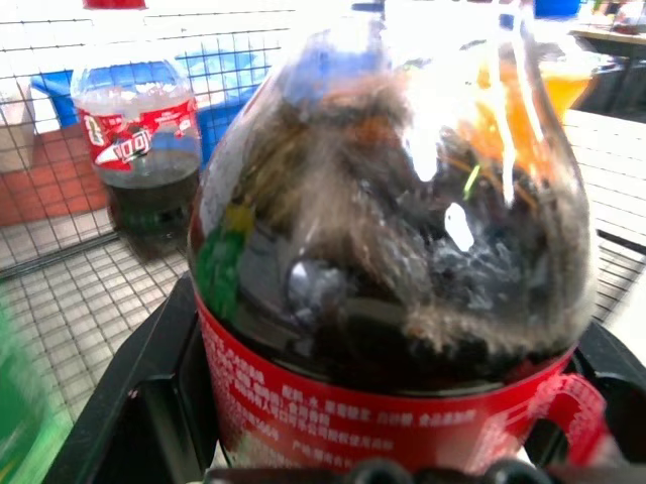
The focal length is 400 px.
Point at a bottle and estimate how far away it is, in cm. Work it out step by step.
Position in the image: (133, 98)
Endpoints: (87, 139), (195, 105)
Apparent size = √((195 − 87)² + (139 − 105)²) = 113 px
True size ≈ 6.2 cm
Distance from the camera = focal length × true size ÷ apparent size = 400 × 6.2 ÷ 113 = 21.9 cm
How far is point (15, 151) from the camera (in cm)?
28.1
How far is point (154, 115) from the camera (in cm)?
22.4
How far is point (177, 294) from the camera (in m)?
0.074
